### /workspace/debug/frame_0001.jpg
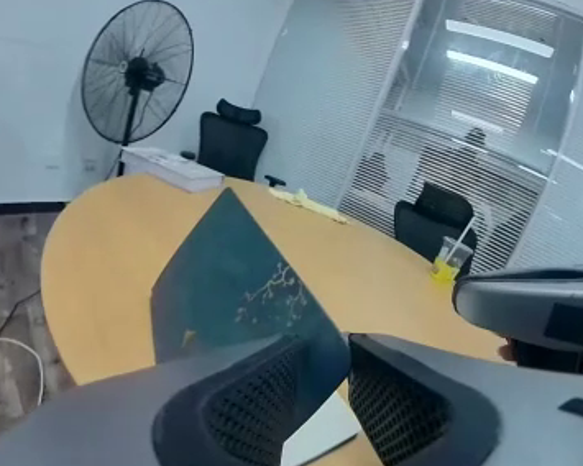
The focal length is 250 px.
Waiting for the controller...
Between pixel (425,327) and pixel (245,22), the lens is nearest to pixel (425,327).
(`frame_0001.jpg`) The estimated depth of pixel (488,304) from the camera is 11 centimeters.
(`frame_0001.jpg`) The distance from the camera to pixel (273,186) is 163 centimeters.
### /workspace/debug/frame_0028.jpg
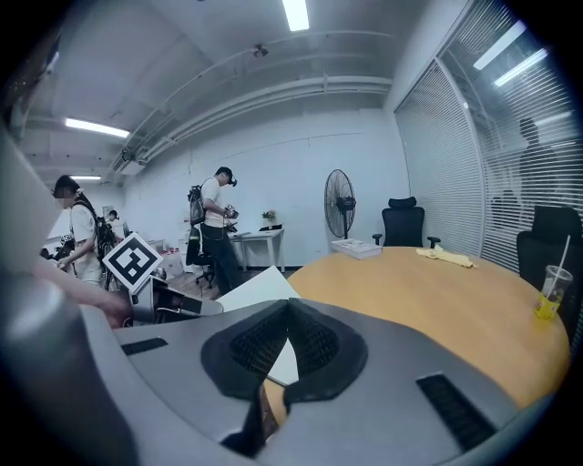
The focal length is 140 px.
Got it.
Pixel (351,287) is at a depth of 41 centimeters.
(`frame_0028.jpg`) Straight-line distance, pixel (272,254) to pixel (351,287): 141 centimeters.
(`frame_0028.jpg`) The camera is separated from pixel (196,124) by 177 centimeters.
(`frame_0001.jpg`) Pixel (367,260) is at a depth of 61 centimeters.
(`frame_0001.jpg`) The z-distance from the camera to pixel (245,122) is 177 centimeters.
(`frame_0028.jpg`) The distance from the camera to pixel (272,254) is 175 centimeters.
